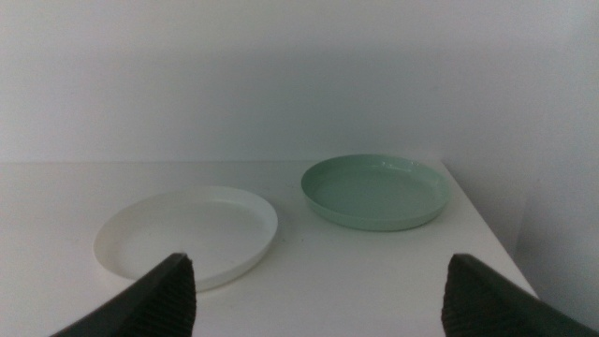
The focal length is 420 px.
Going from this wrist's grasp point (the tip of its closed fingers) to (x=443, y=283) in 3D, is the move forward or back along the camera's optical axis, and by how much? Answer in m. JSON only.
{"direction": "forward", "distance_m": 0.273}

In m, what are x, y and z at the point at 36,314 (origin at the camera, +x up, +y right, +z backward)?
(-0.122, -0.219, -0.362)

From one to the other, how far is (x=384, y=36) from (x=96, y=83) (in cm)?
41.1

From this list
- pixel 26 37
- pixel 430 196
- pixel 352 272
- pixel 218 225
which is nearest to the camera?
pixel 352 272

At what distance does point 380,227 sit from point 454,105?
0.859 ft

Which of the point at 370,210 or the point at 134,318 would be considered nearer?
the point at 134,318

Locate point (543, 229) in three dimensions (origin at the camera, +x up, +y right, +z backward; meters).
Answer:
(-0.089, 0.377, -0.641)

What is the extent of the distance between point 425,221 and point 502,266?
0.307 ft

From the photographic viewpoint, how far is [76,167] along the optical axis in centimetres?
65.6

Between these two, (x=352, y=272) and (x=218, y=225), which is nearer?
(x=352, y=272)

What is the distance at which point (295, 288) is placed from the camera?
1.268 ft

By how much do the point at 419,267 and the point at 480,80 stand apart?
327 mm

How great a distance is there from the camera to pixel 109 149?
0.651 m

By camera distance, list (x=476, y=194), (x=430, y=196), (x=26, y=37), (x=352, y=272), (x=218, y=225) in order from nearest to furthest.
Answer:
(x=352, y=272)
(x=218, y=225)
(x=430, y=196)
(x=26, y=37)
(x=476, y=194)

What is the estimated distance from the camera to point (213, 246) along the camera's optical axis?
0.451 meters

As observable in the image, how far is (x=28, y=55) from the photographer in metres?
0.594

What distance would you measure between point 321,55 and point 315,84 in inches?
1.63

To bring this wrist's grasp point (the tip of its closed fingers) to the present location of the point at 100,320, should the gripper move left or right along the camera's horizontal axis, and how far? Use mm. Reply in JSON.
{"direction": "left", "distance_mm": 44}

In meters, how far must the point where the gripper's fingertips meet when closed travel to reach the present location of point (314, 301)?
0.265

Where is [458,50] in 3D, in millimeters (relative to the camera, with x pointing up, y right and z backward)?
(167, 228, -589)

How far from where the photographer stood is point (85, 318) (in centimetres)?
8.2

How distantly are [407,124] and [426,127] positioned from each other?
1.14 inches

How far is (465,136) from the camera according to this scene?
0.640 meters

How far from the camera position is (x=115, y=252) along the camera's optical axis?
445 millimetres

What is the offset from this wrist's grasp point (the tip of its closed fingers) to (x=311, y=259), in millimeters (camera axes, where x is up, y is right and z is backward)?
(-58, 11, -309)

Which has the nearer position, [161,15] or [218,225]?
[218,225]

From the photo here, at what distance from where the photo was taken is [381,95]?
61.6cm
